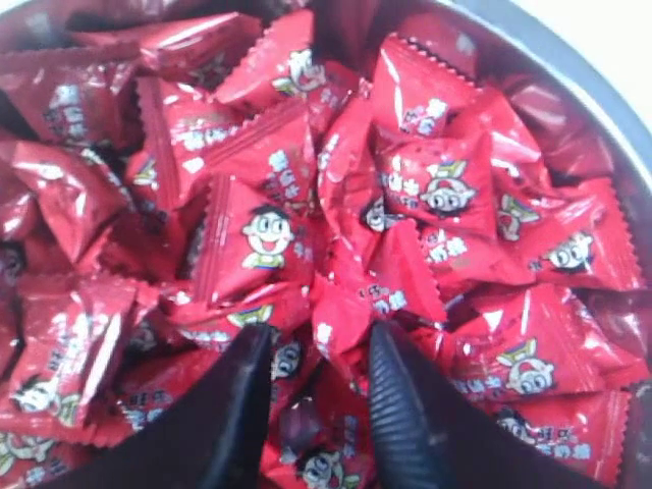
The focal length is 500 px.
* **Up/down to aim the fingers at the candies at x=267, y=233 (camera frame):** Up.
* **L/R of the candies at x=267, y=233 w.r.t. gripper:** Left.
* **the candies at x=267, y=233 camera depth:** 12 centimetres.
